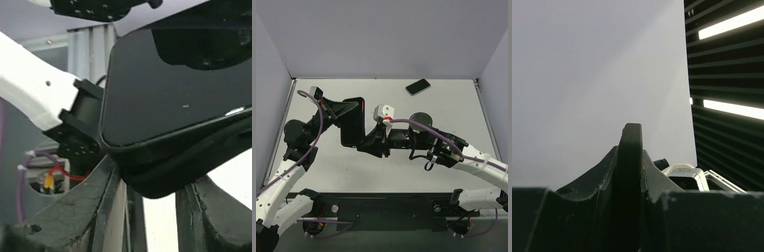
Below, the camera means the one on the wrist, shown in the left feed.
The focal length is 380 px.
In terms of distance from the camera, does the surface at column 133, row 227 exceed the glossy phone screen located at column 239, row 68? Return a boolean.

True

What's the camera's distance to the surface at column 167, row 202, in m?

Close to 0.532 m.

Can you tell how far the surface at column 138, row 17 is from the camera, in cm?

73.3 cm or so.

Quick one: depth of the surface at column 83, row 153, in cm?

Somewhere near 50.5 cm.

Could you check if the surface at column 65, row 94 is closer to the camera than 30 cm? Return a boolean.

False

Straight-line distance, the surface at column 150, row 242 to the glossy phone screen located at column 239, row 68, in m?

That's roughly 0.436 m.

